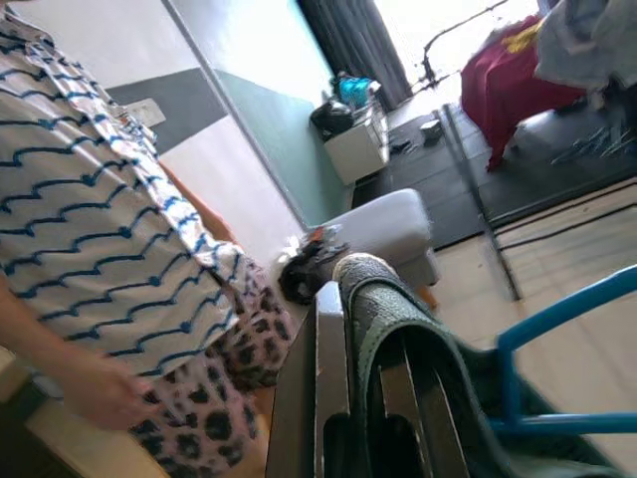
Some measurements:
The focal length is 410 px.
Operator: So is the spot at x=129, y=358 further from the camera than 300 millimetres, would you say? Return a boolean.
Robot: true
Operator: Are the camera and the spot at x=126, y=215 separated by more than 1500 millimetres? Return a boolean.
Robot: false
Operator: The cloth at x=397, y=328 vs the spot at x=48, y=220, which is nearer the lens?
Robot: the cloth at x=397, y=328
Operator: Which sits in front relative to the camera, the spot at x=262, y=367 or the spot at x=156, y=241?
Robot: the spot at x=156, y=241
